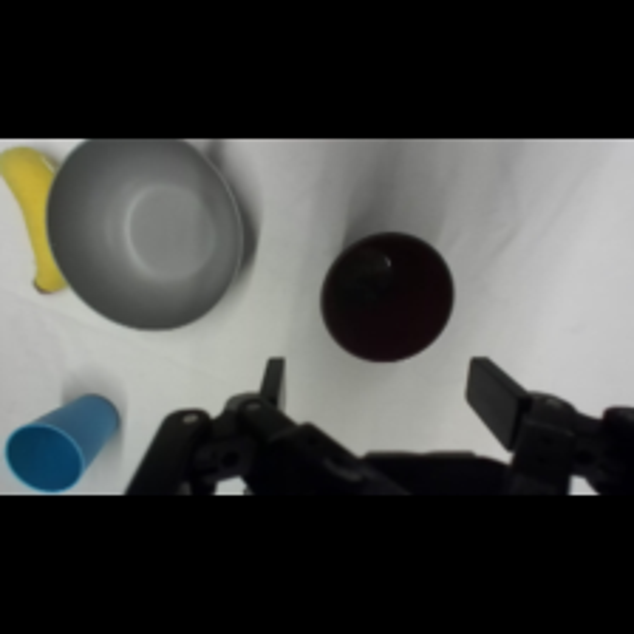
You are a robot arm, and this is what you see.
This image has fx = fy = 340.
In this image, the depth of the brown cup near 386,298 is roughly 13.8 inches.
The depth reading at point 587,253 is 14.0 inches.
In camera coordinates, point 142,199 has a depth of 13.6 inches.
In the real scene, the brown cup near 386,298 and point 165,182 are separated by 9.8 inches, point to point.
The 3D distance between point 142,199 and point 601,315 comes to 19.6 inches.
